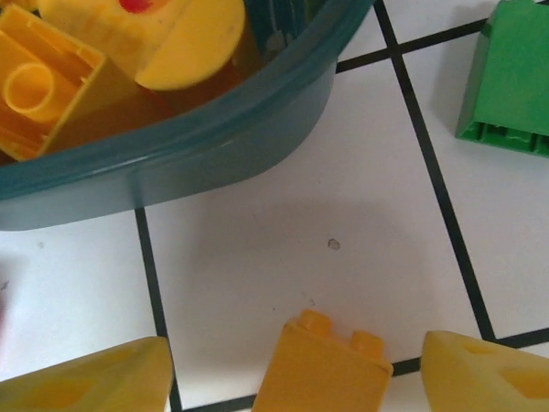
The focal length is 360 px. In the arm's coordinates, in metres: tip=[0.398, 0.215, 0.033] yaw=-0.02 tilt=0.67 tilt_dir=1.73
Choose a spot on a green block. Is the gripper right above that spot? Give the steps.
Green block: pixel (522, 98)
Going straight down, the gripper lands at: (297, 351)
Gap right in the picture ≈ 0.066 m
Gap up in the picture ≈ 0.068 m
Picture right, in the arm's axes = (cos(yaw), sin(yaw)) = (cos(-0.02), sin(-0.02)) = (1.000, -0.020)
Picture up, in the arm's axes = (-sin(yaw), cos(yaw)) = (0.020, 1.000)
Move = gap right · picture right + gap up · picture up = 0.066 · (1.000, -0.020) + 0.068 · (0.020, 1.000) = (0.067, 0.067) m
Target = tip + move = (0.398, 0.215) + (0.067, 0.067) = (0.465, 0.282) m
Distance to move = √(0.067² + 0.067²) = 0.095 m
Lined up (within 0.02 m)? 0.095 ≥ 0.02, so no
